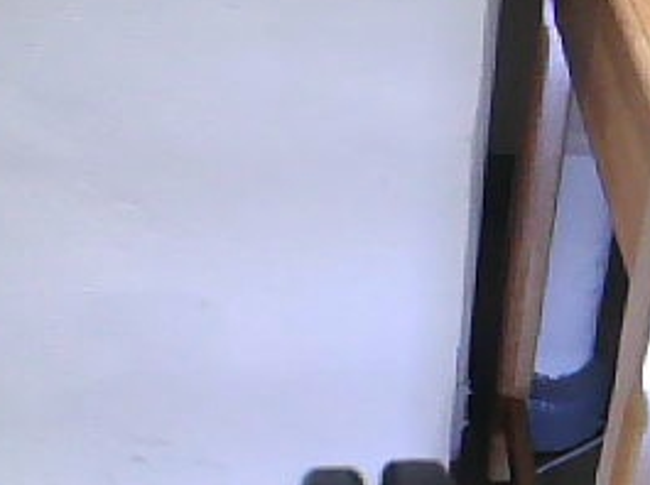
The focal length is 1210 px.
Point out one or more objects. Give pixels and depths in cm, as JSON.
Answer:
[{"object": "white wall", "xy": [57, 104], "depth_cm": 87.4}]

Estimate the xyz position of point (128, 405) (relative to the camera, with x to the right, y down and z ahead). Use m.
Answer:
(-0.168, 0.140, 1.049)

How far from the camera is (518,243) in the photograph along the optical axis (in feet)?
3.926

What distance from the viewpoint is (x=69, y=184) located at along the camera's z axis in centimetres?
91.4

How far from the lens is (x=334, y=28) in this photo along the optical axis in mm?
835

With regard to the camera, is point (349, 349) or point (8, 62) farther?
point (349, 349)

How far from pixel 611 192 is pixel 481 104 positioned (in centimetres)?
16.8

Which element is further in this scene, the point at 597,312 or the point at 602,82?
the point at 597,312

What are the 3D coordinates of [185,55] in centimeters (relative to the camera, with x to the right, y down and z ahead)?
(-9.7, -13.1, 84.9)

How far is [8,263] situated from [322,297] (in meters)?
0.246

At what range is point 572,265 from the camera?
1.311 metres

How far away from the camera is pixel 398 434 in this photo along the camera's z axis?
1064mm

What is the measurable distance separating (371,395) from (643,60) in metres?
0.499

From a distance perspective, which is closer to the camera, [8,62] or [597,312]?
[8,62]

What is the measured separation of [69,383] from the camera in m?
1.034

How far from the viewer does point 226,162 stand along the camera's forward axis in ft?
2.958

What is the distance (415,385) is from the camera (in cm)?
102.8

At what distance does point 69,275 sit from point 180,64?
21.2 cm
